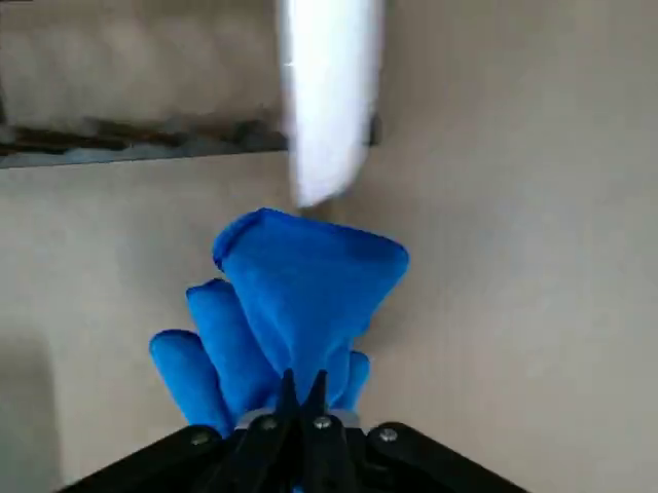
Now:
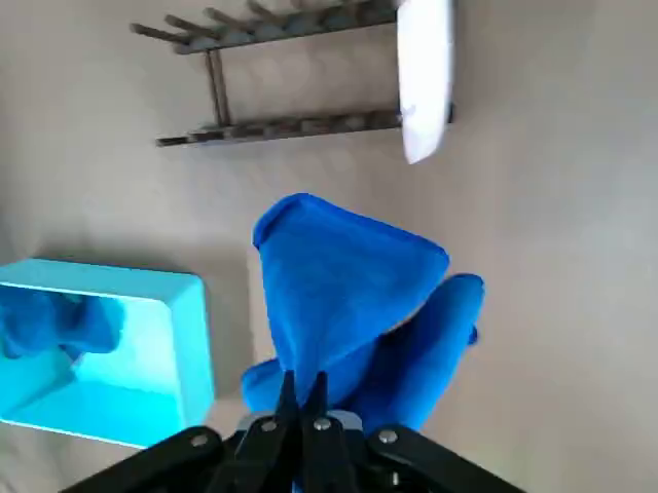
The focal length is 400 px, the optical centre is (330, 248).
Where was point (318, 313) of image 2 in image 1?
moved
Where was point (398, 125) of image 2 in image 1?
[285, 147]
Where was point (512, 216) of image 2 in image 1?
[462, 288]
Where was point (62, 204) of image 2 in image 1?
out of view
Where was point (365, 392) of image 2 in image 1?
moved
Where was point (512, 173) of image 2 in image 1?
[461, 224]
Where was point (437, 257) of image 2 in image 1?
moved
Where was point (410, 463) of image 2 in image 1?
on the gripper
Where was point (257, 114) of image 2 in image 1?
[57, 117]
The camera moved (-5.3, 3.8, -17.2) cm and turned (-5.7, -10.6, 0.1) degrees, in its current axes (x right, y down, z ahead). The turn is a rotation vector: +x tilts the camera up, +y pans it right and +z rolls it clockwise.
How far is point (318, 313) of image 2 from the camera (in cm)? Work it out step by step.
Match in image 1: it moved, so can't triangulate
Depth by eye ≈ 15.9 cm
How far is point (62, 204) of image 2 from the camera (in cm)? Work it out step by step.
Match in image 1: out of view, so can't triangulate
Depth by eye ≈ 57.3 cm
